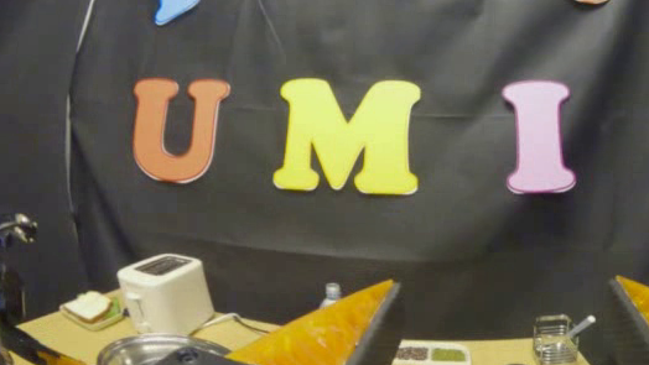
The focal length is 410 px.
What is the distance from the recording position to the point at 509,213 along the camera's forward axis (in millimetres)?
869

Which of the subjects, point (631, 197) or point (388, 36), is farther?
point (388, 36)

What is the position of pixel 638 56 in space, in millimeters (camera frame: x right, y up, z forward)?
(784, 369, 743)

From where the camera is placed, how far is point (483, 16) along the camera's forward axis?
91.1cm

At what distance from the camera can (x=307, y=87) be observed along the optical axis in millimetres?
1024

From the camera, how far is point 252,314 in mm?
1091

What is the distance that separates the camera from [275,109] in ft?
3.448

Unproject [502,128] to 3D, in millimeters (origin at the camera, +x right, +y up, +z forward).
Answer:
(423, 147, 881)

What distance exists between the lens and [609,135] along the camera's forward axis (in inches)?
31.08

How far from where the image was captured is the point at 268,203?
1.067m

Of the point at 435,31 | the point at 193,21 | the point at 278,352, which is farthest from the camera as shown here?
the point at 193,21

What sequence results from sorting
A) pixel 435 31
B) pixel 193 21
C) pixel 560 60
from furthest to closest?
pixel 193 21 → pixel 435 31 → pixel 560 60

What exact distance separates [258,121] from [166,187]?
369mm

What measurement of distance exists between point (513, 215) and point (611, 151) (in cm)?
31.3

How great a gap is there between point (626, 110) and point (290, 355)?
3.360ft

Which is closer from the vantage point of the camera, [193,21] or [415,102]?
[415,102]

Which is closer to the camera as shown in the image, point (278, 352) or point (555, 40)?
point (278, 352)

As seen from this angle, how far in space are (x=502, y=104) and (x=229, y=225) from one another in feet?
2.660

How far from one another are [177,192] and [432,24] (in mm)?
891

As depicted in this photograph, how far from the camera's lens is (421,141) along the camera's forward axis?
0.955 metres

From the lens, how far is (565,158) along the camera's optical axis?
32.40 inches

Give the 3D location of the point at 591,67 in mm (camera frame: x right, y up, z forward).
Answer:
(639, 322, 781)

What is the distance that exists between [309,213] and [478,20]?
72.6cm
